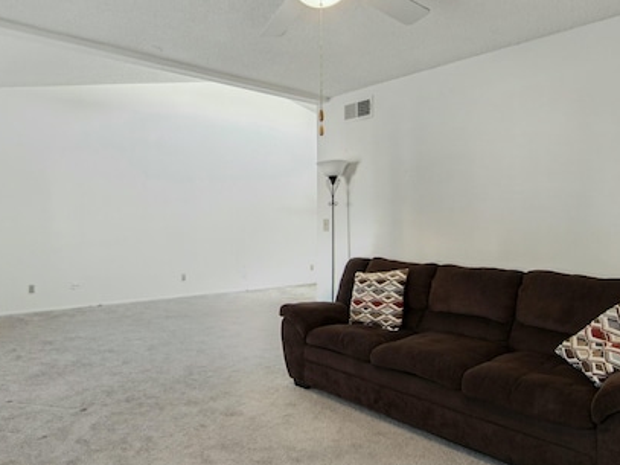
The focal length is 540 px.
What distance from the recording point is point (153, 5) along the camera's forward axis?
2.89m

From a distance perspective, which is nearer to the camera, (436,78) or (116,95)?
(436,78)

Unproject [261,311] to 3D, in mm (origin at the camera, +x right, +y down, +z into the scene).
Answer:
(-629, 983, 6733)

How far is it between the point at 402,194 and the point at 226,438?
2.50 metres

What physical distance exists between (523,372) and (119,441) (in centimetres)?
213

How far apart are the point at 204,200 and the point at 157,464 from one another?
18.2 ft

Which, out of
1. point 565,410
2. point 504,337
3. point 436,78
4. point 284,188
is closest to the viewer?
point 565,410

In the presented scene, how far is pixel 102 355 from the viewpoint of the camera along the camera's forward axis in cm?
455

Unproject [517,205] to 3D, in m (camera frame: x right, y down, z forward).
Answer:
(1.40, -0.20, 3.87)

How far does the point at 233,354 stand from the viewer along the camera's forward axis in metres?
4.72

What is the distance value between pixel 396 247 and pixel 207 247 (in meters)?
3.99

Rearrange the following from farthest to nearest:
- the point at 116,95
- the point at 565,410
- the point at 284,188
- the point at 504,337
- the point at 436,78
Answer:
the point at 284,188
the point at 116,95
the point at 436,78
the point at 504,337
the point at 565,410

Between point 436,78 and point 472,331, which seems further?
point 436,78

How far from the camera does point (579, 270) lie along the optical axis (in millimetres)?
3566

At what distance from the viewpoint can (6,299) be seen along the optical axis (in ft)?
20.2

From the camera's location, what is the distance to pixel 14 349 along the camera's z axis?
4642 mm

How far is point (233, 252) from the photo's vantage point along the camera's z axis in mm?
8249

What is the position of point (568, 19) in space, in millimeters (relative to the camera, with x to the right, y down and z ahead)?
(1536, -1286, 3360)

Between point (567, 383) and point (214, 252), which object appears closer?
point (567, 383)

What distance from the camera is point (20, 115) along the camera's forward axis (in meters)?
6.17

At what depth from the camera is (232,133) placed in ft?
26.8

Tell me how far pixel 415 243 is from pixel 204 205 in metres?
4.18

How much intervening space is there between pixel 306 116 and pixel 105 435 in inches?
269
